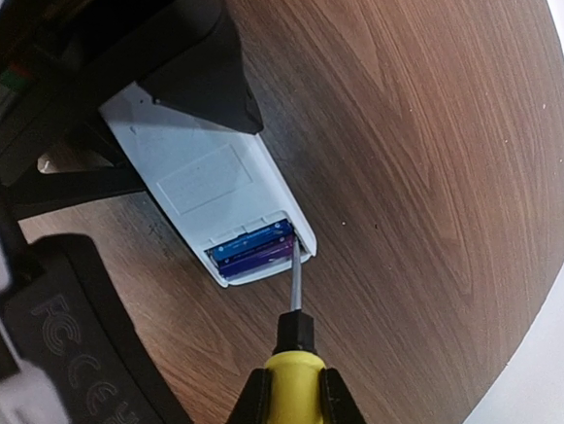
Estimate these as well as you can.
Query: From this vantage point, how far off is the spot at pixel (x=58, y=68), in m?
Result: Along the camera's viewing axis, the spot at pixel (x=58, y=68) is 0.04m out.
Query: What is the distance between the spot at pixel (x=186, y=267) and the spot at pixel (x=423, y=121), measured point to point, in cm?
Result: A string stretched from the spot at pixel (x=186, y=267) to the spot at pixel (x=423, y=121) would measure 19cm.
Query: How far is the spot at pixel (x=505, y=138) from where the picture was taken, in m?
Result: The spot at pixel (x=505, y=138) is at a depth of 0.28m.
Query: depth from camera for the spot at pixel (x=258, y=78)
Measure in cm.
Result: The z-distance from the camera to the spot at pixel (x=258, y=78) is 16cm.
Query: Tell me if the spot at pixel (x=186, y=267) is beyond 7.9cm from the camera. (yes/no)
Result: Yes
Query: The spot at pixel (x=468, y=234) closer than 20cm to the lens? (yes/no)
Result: No
